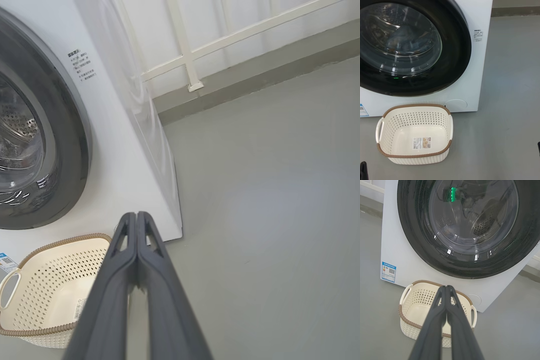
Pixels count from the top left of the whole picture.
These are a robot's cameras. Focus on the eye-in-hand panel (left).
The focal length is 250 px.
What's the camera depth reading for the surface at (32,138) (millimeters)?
The camera is 446 millimeters from the surface at (32,138).
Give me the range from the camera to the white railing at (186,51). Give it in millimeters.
It's roughly 1116 millimeters from the lens.
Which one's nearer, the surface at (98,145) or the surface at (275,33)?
Should be the surface at (98,145).
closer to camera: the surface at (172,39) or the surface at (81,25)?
The surface at (81,25) is closer to the camera.
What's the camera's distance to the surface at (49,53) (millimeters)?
Looks like 331 millimeters.
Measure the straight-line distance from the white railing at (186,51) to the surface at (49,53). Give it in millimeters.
Straight line: 901 millimeters.
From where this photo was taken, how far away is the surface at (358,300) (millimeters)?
Roughly 446 millimeters.
